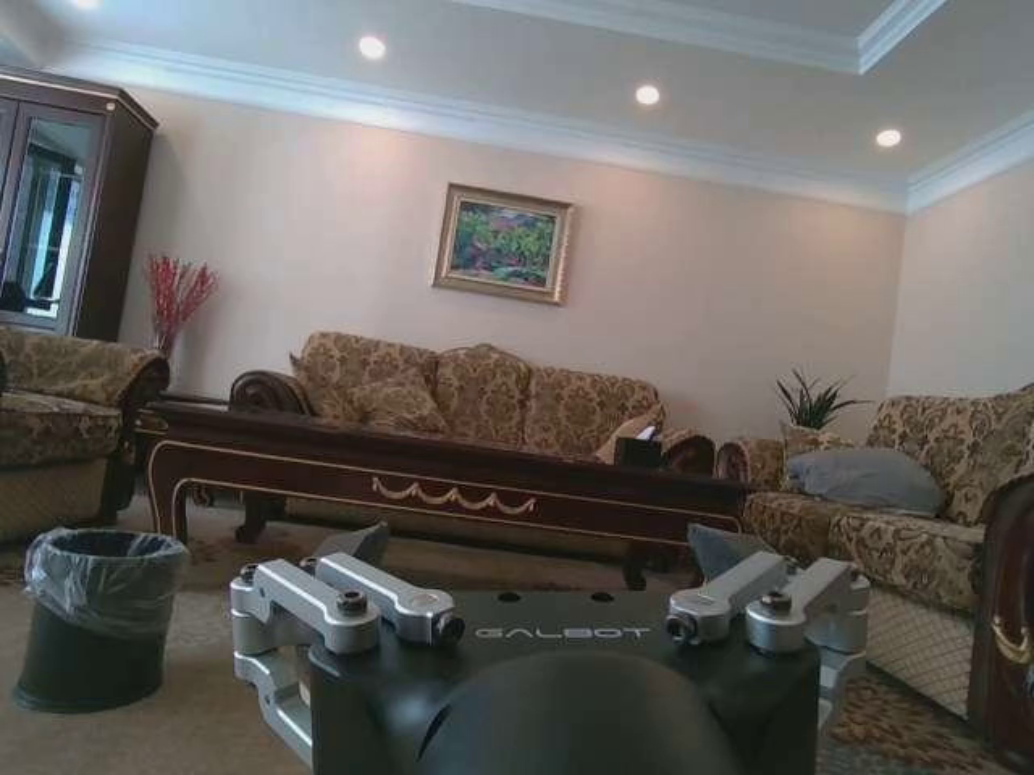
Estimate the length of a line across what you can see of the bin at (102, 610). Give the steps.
Real size ≈ 33.6 cm
Opposite edges: (95, 711), (108, 530)
Size in the image = √((108 - 95)² + (711 - 530)²) = 181 px
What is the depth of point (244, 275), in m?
3.827
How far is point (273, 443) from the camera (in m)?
1.737
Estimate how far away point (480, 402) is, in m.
3.565
